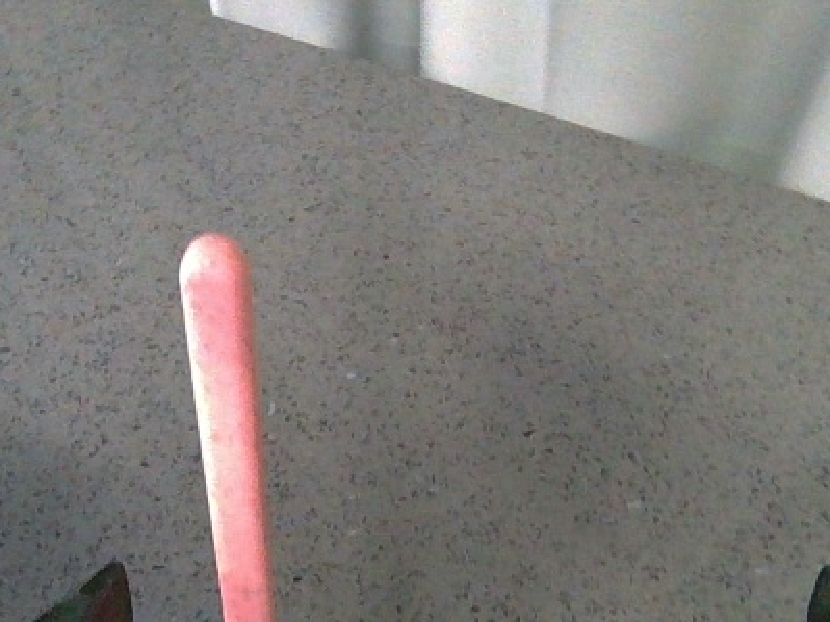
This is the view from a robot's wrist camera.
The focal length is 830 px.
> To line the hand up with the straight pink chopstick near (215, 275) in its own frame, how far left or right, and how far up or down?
left 1.0 in, up 1.4 in
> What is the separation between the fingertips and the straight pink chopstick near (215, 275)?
~1.8 in
